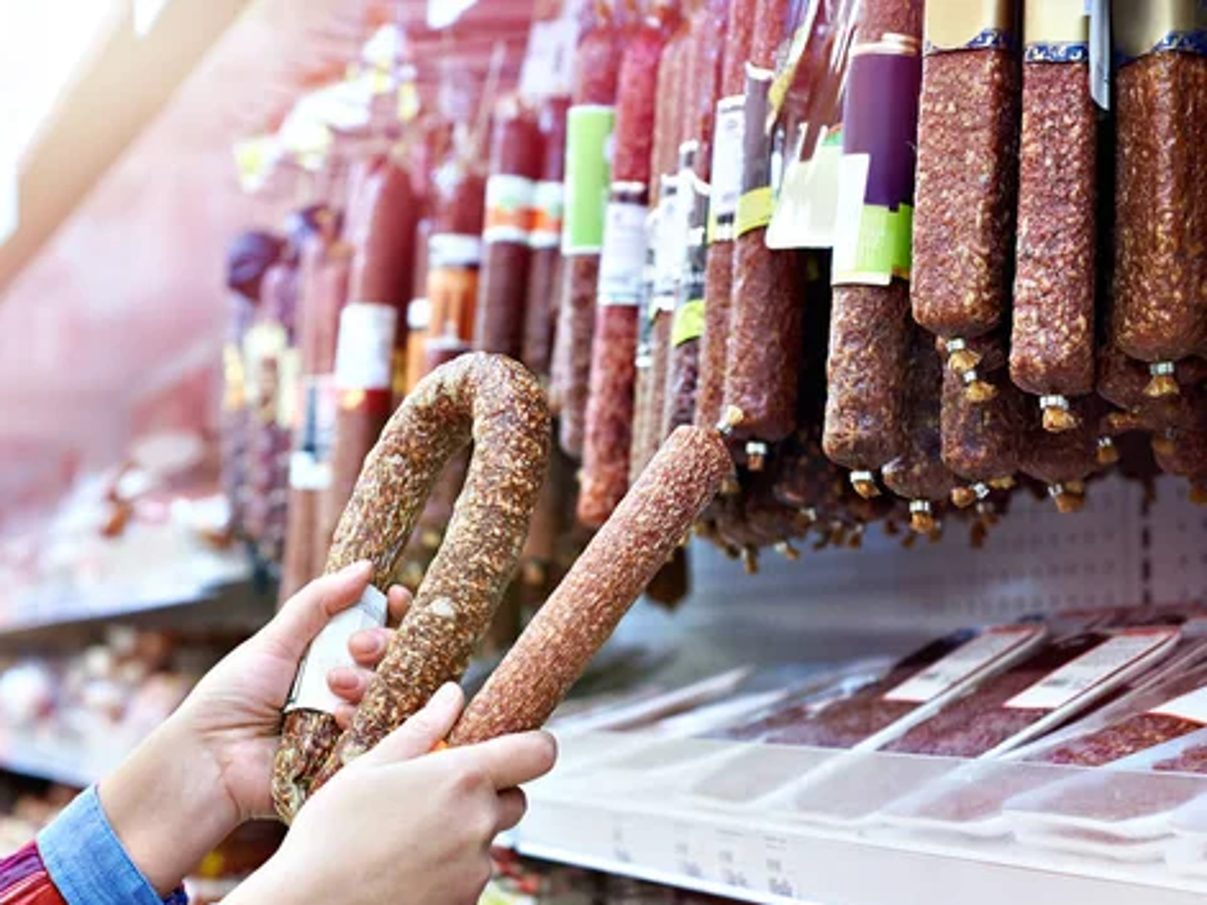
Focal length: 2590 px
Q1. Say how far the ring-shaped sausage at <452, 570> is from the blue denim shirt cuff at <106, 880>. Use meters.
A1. About 0.31 m.

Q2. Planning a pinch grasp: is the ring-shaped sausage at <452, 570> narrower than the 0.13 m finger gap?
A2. Yes.

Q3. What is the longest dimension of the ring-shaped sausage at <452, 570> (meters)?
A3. About 0.24 m.

